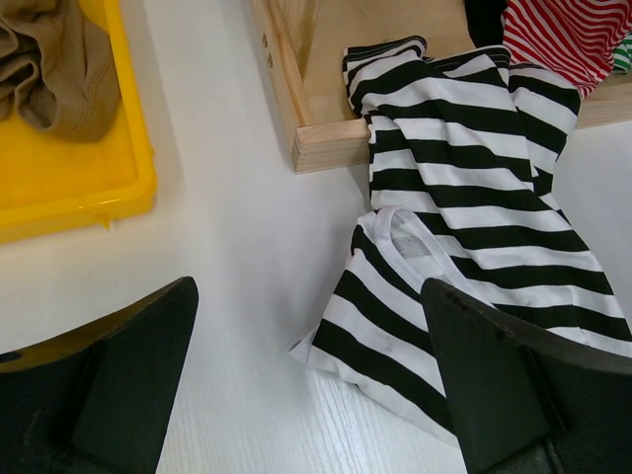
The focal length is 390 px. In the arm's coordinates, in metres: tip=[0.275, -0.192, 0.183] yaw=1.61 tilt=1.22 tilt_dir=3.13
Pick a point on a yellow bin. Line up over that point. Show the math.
Yellow bin: at (57, 185)
Where the gripper would land: (280, 337)
Error right in the image ~ -0.192 m
Error up in the image ~ 0.118 m
Image right, in the arm's axes = (cos(yaw), sin(yaw)) = (cos(1.61), sin(1.61)) = (-0.039, 0.999)
Image up, in the arm's axes = (-sin(yaw), cos(yaw)) = (-0.999, -0.039)
Move = error right * image right + error up * image up = -0.192 * (-0.039, 0.999) + 0.118 * (-0.999, -0.039) = (-0.110, -0.196) m
Target = tip + move = (0.275, -0.192) + (-0.110, -0.196) = (0.165, -0.388) m
Distance to move = sqrt((-0.110)**2 + (-0.196)**2) = 0.225 m
Lined up already (within 0.02 m)? 0.225 >= 0.02, so no
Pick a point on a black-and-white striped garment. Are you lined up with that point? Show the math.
Black-and-white striped garment: at (470, 128)
Where the gripper would land: (280, 337)
Error right in the image ~ 0.146 m
Error up in the image ~ 0.166 m
Image right, in the arm's axes = (cos(yaw), sin(yaw)) = (cos(1.61), sin(1.61)) = (-0.039, 0.999)
Image up, in the arm's axes = (-sin(yaw), cos(yaw)) = (-0.999, -0.039)
Move = error right * image right + error up * image up = 0.146 * (-0.039, 0.999) + 0.166 * (-0.999, -0.039) = (-0.172, 0.139) m
Target = tip + move = (0.275, -0.192) + (-0.172, 0.139) = (0.103, -0.053) m
Distance to move = sqrt((-0.172)**2 + 0.139**2) = 0.221 m
Lined up (within 0.02 m)? 0.221 >= 0.02, so no
